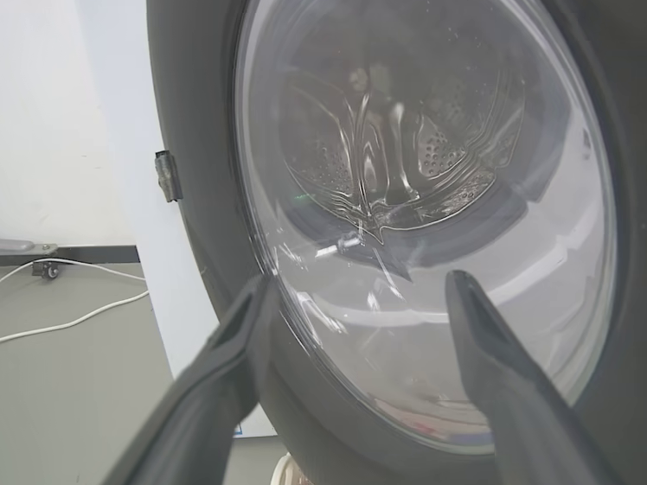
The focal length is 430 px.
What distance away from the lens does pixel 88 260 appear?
1.20 m

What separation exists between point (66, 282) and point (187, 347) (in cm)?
73.1

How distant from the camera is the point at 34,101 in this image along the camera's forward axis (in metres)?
1.00

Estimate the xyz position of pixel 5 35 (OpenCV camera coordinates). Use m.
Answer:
(-0.639, -0.419, 0.931)

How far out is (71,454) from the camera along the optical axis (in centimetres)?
68.7

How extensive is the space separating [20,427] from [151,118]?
2.060 feet

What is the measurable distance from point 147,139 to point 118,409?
54.0 centimetres

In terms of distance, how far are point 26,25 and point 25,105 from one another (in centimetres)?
17.0

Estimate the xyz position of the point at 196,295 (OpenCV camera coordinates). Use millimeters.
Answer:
(-148, 62, 521)

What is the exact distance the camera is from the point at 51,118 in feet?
3.34

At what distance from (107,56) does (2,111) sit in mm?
805

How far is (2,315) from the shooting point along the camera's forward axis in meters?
1.02

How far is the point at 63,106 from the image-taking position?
1.01 metres

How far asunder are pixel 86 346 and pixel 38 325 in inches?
6.07

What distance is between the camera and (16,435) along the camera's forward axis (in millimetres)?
727

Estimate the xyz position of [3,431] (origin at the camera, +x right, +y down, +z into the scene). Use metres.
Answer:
(-0.522, 0.310, 0.736)

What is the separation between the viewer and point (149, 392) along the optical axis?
79.2cm

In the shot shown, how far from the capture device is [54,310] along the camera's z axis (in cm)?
102.8
